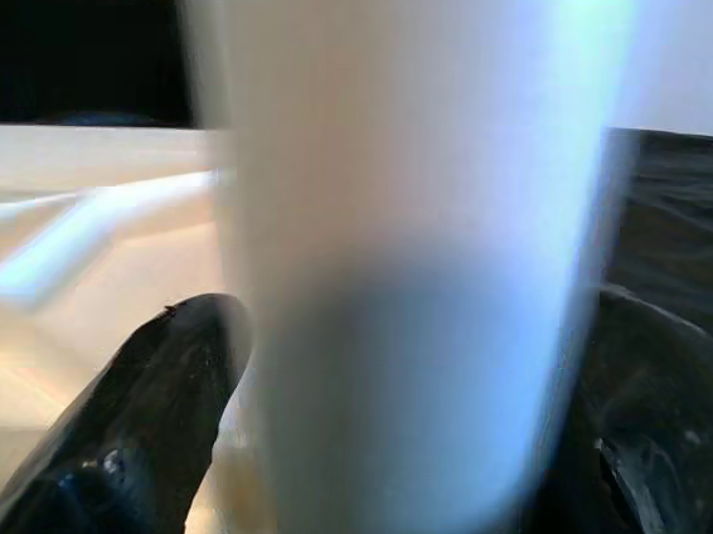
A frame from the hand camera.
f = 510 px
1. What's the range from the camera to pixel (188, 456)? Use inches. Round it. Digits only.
3
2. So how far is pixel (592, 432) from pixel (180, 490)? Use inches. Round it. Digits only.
2
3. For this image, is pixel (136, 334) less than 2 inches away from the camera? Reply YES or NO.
NO.
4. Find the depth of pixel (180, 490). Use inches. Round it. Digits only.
3
